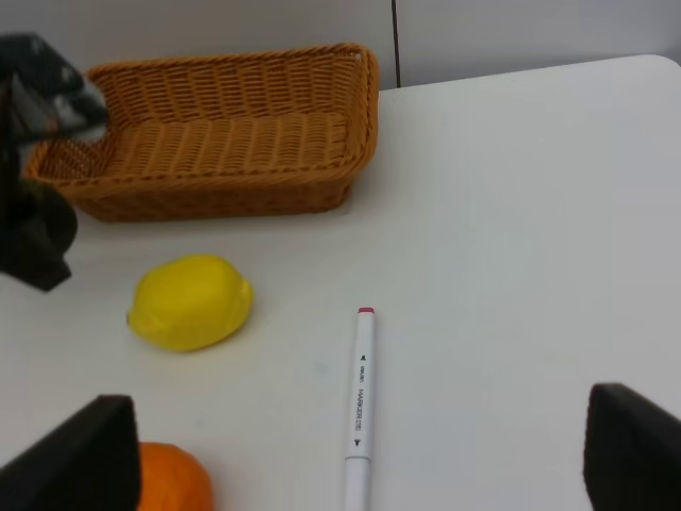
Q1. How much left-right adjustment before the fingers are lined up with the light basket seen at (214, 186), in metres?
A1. left 0.101

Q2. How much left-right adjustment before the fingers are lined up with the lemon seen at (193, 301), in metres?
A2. left 0.102

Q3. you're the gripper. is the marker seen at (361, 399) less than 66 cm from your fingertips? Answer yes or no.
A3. Yes.

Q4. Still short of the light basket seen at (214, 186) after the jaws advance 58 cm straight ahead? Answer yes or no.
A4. No.

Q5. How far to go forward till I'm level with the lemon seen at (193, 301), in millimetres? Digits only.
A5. 293

